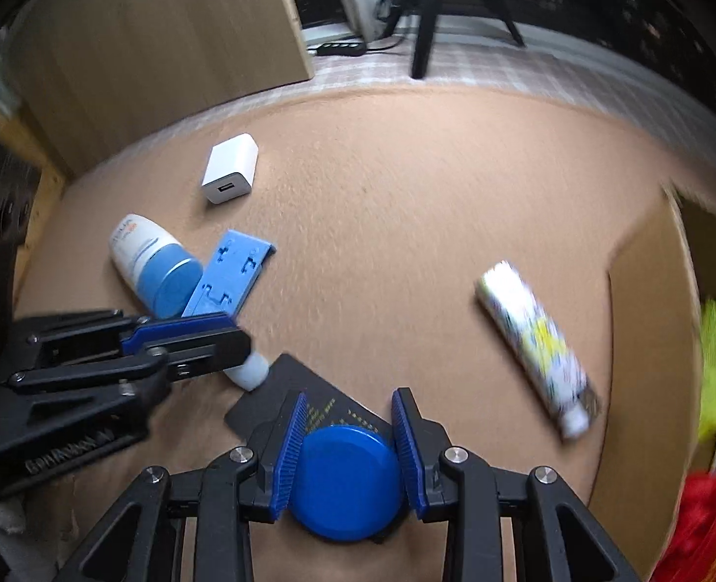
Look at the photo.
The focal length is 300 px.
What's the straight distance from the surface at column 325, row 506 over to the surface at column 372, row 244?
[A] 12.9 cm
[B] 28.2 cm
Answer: A
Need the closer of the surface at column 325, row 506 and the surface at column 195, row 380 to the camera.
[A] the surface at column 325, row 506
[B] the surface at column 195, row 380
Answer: A
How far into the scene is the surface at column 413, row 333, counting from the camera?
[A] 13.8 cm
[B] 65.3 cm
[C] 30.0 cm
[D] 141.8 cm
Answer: A
